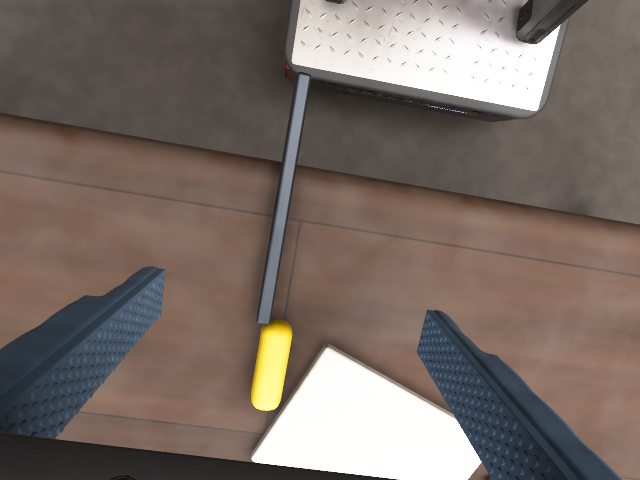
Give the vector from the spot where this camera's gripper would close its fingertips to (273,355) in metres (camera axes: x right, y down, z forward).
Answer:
(-0.014, 0.030, 0.031)

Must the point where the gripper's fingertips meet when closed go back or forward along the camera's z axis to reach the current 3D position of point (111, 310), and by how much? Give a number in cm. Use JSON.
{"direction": "back", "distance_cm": 6.1}

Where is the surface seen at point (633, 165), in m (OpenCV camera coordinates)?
(0.801, -0.190, 1.058)

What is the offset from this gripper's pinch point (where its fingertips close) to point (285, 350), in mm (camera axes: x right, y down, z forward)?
(-8, 28, 32)

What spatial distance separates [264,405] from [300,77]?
183 millimetres

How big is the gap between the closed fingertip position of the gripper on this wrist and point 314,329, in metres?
0.051

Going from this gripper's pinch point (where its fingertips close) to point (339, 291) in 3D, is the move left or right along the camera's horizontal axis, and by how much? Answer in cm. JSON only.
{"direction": "right", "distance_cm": 2.4}

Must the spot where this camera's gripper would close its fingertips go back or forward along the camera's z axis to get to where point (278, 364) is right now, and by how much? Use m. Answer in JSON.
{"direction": "forward", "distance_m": 0.032}

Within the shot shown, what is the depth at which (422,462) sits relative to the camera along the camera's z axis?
0.265 metres

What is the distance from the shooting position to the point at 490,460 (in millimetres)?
132

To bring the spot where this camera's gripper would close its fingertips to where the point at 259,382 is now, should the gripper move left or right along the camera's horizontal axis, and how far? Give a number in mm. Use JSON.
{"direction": "left", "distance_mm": 23}

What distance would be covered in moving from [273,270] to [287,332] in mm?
37

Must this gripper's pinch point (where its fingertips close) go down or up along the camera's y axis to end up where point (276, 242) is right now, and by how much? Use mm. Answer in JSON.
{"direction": "up", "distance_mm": 34}

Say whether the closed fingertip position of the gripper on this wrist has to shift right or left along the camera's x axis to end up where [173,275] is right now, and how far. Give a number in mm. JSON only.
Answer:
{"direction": "left", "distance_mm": 73}

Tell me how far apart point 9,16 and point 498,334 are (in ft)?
3.869

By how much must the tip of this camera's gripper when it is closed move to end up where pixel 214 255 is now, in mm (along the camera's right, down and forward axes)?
(-49, -27, 34)

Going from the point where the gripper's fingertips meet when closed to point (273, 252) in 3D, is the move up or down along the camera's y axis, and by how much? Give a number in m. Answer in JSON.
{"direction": "up", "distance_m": 0.029}

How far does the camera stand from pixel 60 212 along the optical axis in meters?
0.230

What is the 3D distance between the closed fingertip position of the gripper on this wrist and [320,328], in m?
0.051

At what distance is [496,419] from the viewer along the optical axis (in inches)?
5.15
